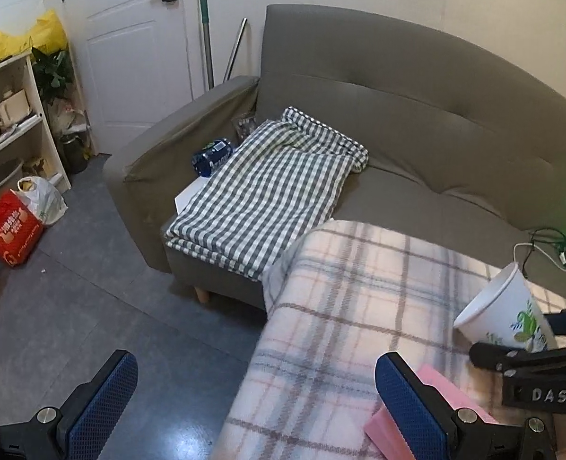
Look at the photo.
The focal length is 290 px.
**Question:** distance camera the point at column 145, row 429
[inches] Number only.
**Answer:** 19.7

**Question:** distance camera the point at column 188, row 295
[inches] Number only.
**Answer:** 30.9

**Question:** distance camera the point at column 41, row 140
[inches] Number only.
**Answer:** 40.9

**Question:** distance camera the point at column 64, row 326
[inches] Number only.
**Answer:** 26.1

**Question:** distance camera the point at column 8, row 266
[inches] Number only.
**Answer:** 31.5

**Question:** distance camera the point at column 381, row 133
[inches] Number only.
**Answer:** 29.0

